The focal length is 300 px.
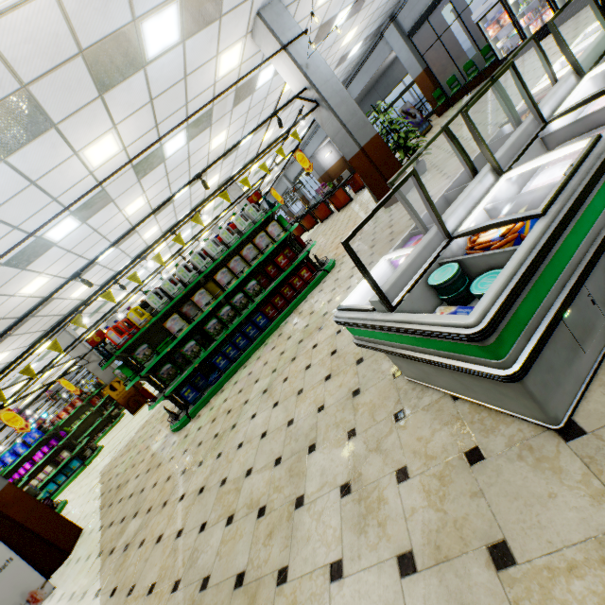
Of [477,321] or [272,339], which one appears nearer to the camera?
[477,321]

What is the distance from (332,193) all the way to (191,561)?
14.6 metres

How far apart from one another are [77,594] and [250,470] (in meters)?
3.10

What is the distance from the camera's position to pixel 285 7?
6945 millimetres

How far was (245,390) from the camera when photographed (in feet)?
16.5

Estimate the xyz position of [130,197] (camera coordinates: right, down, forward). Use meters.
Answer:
(-4.93, -3.03, 8.69)

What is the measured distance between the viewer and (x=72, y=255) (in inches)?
348

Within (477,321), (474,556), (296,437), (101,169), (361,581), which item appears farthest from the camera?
(101,169)

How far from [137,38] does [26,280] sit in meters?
6.76

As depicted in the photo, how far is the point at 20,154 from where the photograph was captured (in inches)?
183

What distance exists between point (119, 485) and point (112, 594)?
3.58 m

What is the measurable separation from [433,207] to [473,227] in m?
0.24

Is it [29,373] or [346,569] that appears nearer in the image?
[346,569]

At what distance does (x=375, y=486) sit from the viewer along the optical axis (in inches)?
74.5

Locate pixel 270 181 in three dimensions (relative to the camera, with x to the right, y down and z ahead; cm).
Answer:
(-276, -1059, 2638)

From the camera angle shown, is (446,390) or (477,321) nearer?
(477,321)

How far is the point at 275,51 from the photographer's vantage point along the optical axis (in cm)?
668

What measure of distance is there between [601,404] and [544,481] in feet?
1.46

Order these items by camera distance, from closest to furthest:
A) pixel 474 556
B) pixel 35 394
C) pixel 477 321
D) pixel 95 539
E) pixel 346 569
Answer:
pixel 477 321
pixel 474 556
pixel 346 569
pixel 95 539
pixel 35 394

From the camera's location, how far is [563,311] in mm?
1274

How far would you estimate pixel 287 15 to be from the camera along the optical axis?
21.3 ft

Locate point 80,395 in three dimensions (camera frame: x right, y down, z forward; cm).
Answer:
(-1144, 480, 1561)

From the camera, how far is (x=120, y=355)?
225 inches
